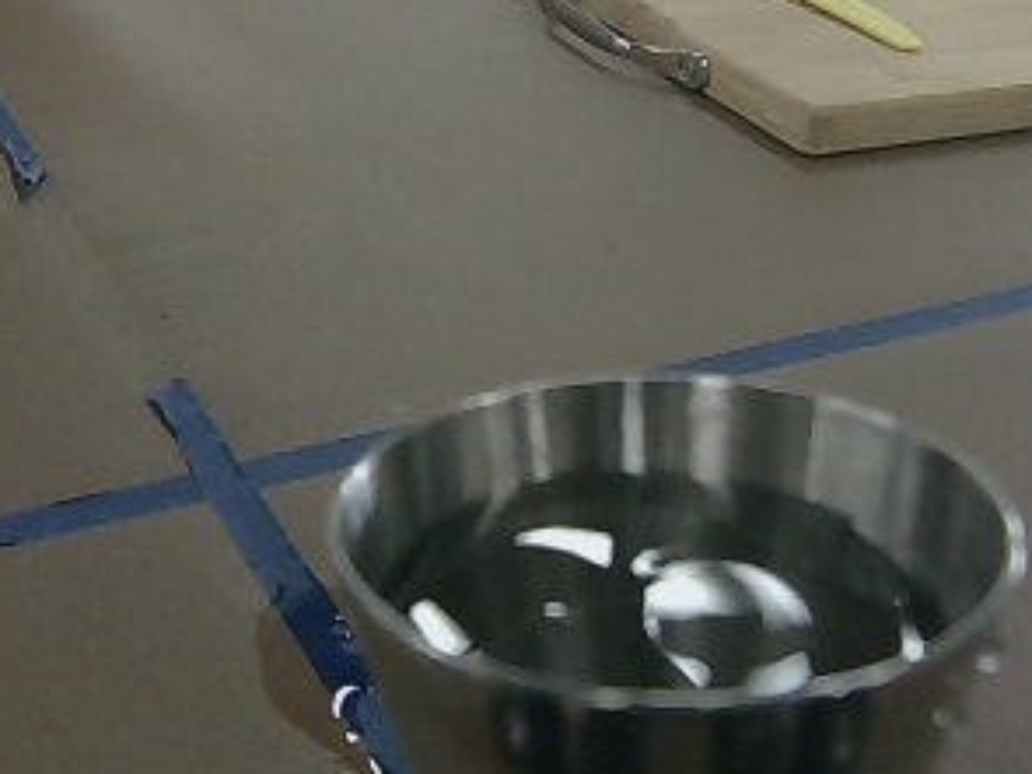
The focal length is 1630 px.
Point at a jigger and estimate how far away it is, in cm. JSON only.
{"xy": [669, 614], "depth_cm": 20.4}
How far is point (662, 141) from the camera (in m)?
0.530
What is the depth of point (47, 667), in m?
0.282
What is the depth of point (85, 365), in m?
0.374
